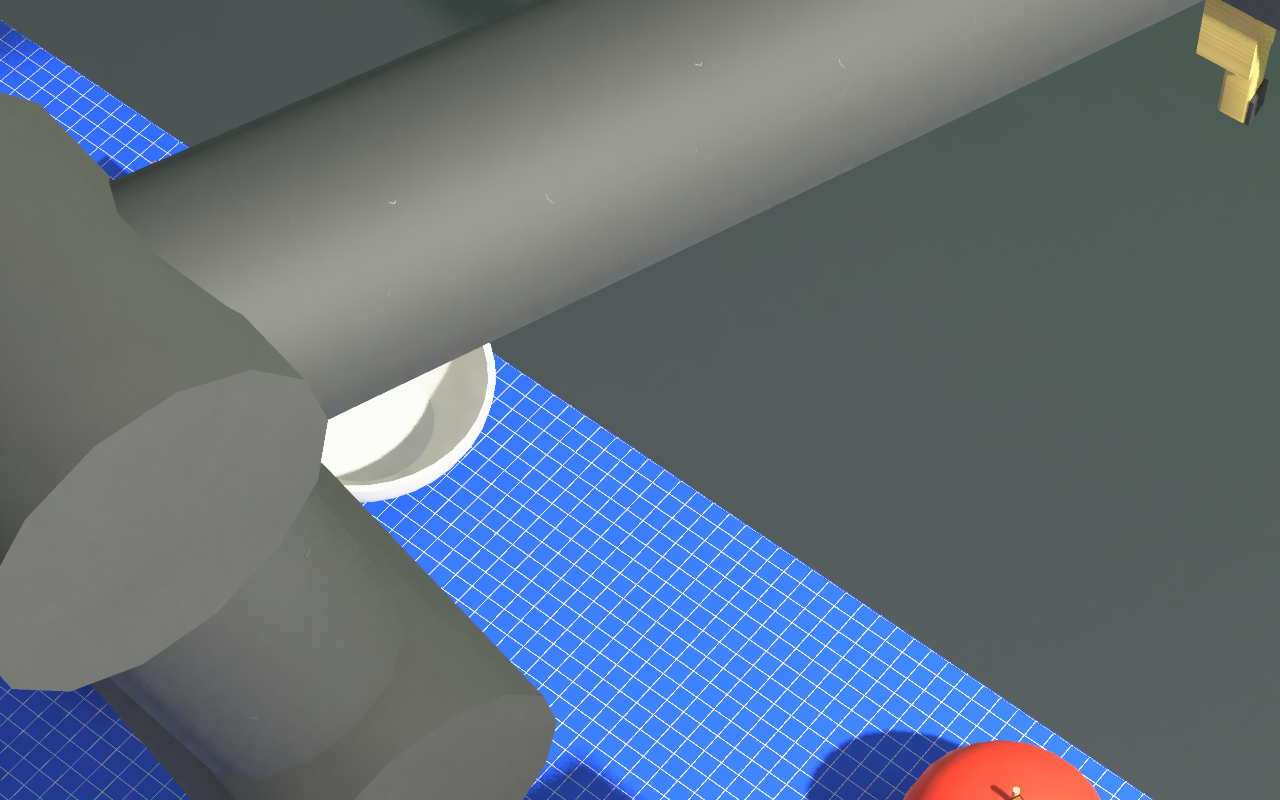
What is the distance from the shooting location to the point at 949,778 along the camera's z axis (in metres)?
1.225

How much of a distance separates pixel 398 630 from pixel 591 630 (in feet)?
0.919

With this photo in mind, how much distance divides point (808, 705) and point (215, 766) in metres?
0.324

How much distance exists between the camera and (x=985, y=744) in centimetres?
123.9

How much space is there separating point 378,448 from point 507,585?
0.264 ft

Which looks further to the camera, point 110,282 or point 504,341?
point 504,341

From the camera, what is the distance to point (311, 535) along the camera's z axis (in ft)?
3.209

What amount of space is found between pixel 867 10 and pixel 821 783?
42.8 centimetres

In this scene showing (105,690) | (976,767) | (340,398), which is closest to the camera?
(340,398)

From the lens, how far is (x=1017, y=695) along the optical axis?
202.7 centimetres

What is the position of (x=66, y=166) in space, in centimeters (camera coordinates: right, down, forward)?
(-14.5, -5.9, 87.2)

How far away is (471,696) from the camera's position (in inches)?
41.64

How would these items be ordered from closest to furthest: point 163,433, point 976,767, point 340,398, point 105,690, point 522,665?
point 163,433, point 340,398, point 105,690, point 976,767, point 522,665

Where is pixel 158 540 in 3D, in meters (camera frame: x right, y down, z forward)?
(-0.120, 0.035, 0.857)

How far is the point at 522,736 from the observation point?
3.591 feet

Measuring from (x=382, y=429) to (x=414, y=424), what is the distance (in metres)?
0.013

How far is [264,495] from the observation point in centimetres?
87.9

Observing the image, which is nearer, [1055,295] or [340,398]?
[340,398]

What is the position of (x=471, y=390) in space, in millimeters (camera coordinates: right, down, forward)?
(-67, -4, 1375)

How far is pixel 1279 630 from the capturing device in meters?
2.055

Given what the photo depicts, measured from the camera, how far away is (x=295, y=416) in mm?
863

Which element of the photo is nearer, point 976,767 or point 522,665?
point 976,767

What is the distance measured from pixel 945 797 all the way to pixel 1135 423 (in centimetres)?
94.6
